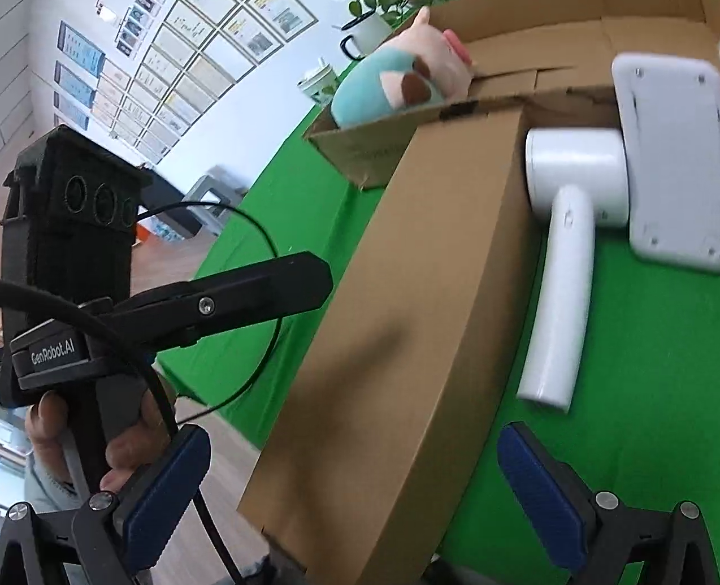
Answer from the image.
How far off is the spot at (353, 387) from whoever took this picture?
Approx. 14.1 cm
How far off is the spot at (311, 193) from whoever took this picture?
Approx. 36.2 cm
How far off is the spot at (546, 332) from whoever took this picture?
Approx. 13.0 cm
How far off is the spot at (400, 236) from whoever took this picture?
Approx. 17.2 cm
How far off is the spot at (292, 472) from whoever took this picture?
Approx. 13.5 cm
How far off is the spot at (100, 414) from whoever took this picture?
Approx. 10.3 cm
